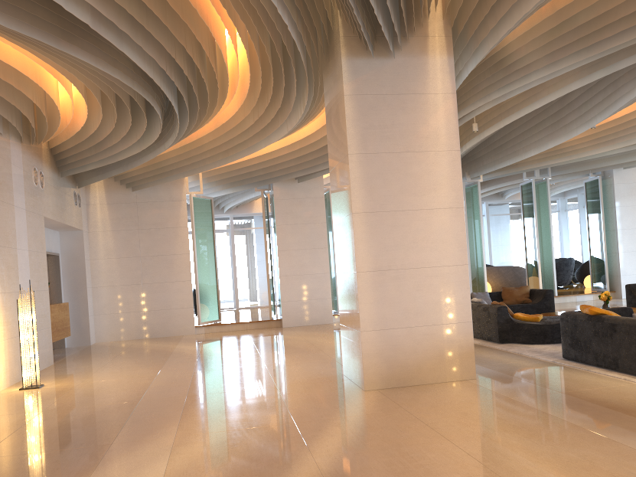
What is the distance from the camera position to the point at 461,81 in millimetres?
8439

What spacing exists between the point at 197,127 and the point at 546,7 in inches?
231

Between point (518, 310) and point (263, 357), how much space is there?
5.88m

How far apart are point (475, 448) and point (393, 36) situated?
4.52m

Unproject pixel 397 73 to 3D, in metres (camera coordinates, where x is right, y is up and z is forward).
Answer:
(0.86, 1.76, 7.32)

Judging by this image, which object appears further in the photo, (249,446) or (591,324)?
(591,324)

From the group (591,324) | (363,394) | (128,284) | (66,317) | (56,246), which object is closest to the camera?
(363,394)

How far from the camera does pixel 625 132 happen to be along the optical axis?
13677 mm

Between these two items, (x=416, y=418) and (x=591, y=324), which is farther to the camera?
(x=591, y=324)

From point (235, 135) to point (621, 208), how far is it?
1142cm

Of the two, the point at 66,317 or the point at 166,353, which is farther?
the point at 66,317

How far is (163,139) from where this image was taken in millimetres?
11561

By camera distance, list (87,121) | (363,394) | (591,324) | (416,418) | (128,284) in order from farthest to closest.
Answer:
(128,284) → (87,121) → (591,324) → (363,394) → (416,418)

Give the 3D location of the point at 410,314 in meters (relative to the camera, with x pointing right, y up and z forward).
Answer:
(0.99, -0.81, 7.18)

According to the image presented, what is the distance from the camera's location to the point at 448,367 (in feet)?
23.6

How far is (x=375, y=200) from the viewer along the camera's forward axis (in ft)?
23.6

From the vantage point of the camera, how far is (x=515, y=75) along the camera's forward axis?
870 cm

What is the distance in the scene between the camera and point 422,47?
7.37m

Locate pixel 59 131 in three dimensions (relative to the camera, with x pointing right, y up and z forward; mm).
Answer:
(-4472, 1850, 12183)

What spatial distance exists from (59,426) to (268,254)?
35.7 feet

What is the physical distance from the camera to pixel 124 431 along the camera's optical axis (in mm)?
6039

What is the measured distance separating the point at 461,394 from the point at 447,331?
935mm

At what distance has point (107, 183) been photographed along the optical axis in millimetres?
16457
